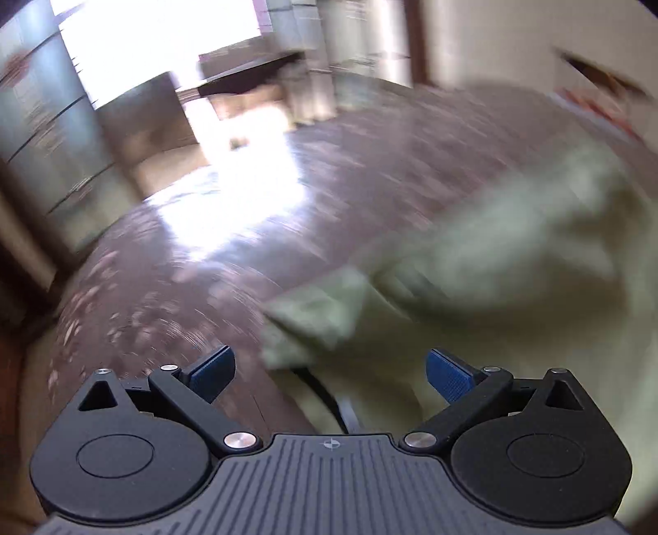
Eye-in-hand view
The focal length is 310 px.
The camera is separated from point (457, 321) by 0.221 m.
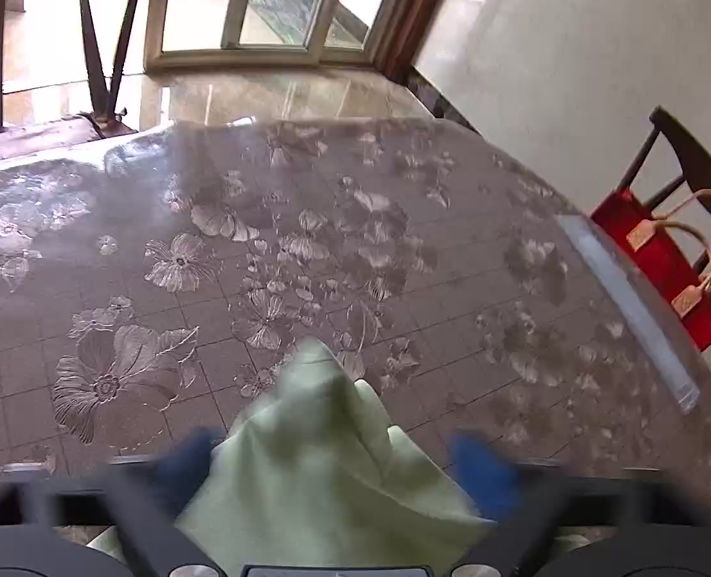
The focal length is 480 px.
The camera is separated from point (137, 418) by 0.250 m.
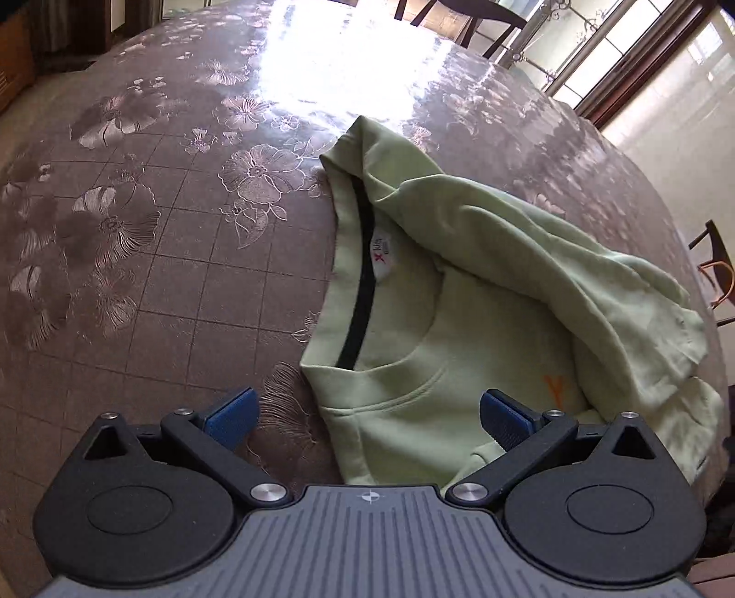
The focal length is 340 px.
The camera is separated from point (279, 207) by 0.202 m.
